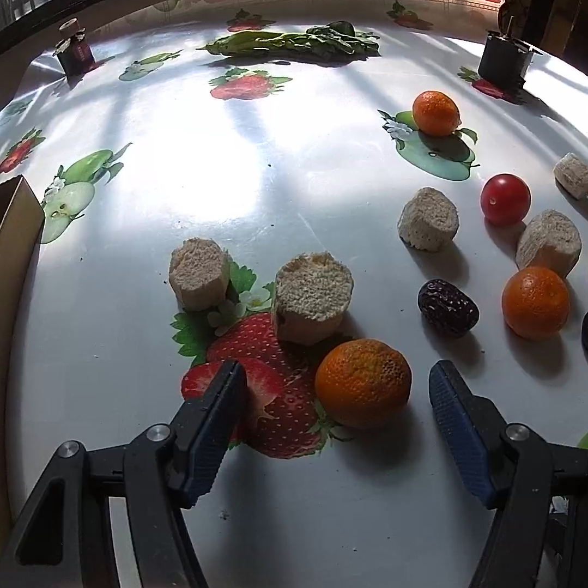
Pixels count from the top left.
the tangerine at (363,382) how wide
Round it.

Looks like 3 centimetres.

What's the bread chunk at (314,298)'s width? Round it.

Roughly 3 centimetres.

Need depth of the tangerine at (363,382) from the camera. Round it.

Maybe 10 centimetres.

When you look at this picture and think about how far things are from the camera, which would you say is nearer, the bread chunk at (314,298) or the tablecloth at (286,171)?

the bread chunk

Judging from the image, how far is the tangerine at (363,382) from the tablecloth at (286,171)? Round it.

13 centimetres

